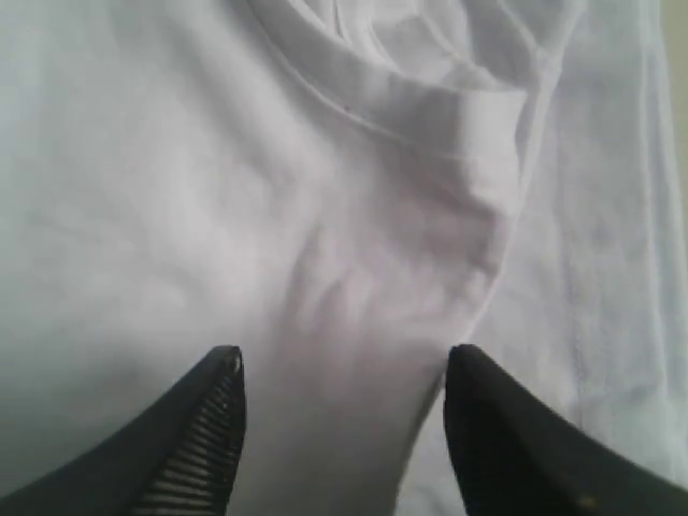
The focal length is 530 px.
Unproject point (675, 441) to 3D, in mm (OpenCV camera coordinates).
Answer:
(89, 55, 143)

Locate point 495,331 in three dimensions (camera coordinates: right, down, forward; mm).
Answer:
(44, 27, 153)

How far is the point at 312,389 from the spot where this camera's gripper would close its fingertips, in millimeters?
43

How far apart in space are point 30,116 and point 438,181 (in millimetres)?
122

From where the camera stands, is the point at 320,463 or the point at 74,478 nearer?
the point at 74,478

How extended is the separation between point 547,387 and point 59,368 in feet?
0.448

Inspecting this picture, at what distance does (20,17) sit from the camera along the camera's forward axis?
0.528ft

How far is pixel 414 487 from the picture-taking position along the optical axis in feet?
0.518

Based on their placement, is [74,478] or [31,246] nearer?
[74,478]

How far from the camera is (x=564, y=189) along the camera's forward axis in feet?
0.492

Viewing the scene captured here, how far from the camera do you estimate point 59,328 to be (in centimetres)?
15.1

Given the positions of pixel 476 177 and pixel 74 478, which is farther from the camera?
pixel 476 177

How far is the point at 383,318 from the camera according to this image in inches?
6.29

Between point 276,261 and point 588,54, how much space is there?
0.108 meters

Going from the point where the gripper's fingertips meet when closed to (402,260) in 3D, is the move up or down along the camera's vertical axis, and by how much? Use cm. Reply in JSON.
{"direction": "up", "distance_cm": 2.7}

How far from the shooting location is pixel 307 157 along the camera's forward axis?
16.3 centimetres

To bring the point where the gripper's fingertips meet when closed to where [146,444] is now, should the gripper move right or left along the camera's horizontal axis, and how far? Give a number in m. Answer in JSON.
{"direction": "left", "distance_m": 0.030}

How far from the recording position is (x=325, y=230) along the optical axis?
0.535 feet

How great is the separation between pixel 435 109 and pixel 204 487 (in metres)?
0.114

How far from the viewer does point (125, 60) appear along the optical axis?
0.164 metres

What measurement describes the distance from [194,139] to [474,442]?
0.387 ft

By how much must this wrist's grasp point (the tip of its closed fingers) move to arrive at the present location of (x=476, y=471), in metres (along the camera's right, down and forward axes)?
(0.023, 0.009, -0.022)

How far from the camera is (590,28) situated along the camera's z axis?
0.498ft

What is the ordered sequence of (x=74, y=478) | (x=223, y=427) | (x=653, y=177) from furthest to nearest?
(x=653, y=177) > (x=223, y=427) > (x=74, y=478)

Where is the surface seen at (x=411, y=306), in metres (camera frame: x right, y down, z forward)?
(0.021, 0.021, 0.158)

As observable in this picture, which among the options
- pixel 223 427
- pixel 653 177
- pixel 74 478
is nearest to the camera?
pixel 74 478
